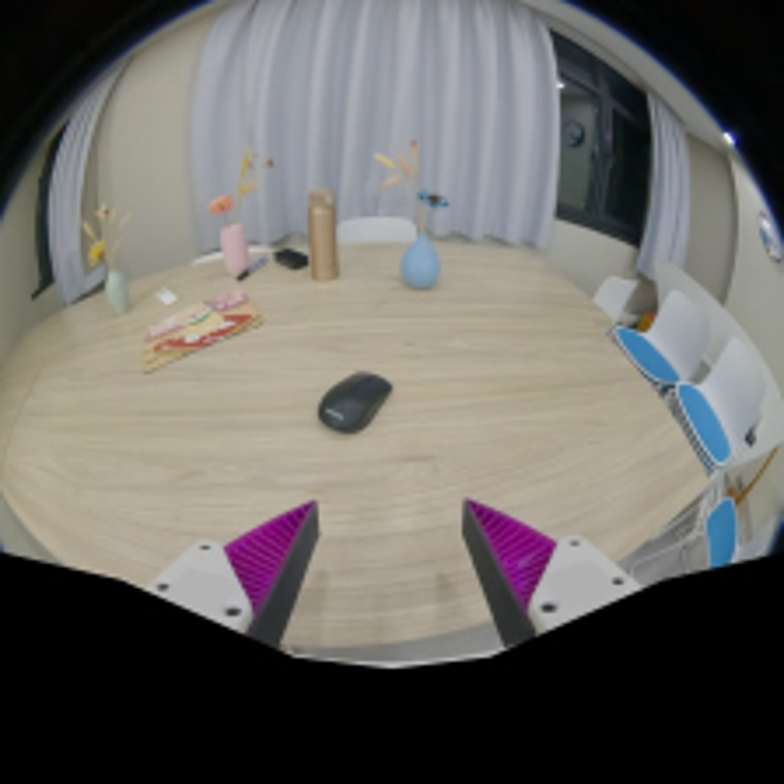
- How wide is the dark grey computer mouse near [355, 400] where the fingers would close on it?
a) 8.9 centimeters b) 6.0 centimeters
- b
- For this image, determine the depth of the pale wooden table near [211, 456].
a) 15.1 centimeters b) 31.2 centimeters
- b
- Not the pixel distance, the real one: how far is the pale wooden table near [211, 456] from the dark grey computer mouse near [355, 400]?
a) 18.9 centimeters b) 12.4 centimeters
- a
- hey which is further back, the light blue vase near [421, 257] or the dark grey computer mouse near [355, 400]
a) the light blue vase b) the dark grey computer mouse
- a
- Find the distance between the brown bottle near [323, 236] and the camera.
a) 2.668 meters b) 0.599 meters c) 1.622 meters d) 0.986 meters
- b
